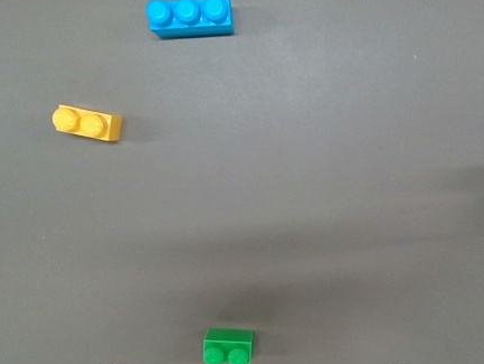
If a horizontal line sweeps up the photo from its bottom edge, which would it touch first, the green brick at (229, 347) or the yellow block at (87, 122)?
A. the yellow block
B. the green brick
B. the green brick
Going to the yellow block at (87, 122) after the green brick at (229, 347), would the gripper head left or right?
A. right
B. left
B. left
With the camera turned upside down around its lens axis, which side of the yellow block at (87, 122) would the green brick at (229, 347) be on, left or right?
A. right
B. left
B. left
